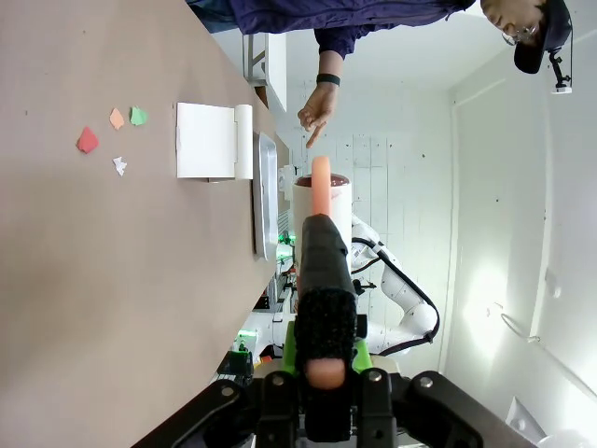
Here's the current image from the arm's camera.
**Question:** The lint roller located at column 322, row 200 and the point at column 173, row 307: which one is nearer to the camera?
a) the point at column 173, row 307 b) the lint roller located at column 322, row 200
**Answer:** b)

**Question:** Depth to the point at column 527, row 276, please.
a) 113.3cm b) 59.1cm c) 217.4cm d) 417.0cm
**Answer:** c)

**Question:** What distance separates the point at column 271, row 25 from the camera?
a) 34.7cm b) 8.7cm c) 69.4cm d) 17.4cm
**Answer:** c)

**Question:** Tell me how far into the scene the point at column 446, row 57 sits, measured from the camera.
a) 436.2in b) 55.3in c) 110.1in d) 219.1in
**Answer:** c)

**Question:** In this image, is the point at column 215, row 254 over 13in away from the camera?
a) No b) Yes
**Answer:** b)

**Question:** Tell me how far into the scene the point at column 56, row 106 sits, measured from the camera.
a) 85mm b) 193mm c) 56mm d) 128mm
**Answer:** b)

